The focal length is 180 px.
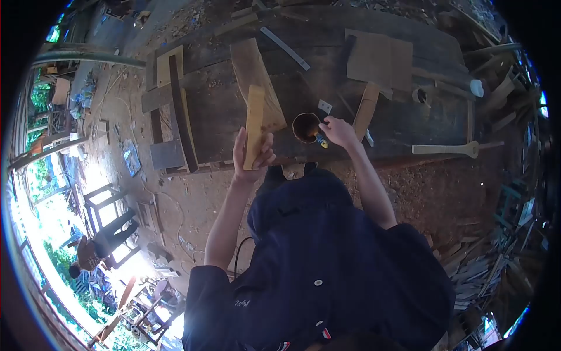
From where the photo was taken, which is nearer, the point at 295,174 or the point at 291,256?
the point at 291,256

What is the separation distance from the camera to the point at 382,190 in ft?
1.405

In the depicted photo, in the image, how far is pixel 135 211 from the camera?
1.904m

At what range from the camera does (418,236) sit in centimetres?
28.0

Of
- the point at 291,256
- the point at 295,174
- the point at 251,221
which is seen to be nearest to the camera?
the point at 291,256

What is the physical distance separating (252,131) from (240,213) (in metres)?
0.217

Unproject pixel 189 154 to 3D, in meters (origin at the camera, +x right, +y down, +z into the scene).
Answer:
(-0.455, -0.134, 0.809)

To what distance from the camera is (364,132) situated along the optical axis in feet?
2.412

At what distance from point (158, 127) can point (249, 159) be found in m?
0.891

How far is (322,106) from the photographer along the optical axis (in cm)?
71.5

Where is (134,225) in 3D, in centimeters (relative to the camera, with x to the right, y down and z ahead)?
(-222.5, 66.5, 198.3)

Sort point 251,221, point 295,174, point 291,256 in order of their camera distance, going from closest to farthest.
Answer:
point 291,256 < point 251,221 < point 295,174

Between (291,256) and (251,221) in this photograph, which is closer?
(291,256)

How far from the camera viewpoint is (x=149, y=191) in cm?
177.8

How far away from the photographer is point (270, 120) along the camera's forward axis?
2.308ft

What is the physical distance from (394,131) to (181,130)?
1043mm

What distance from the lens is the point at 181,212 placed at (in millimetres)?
1796

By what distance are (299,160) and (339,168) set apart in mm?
772

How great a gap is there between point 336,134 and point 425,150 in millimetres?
750

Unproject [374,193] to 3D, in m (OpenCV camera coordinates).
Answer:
(0.243, 0.030, 0.423)

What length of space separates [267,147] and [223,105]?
1.603 ft

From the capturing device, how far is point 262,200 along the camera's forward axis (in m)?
0.601
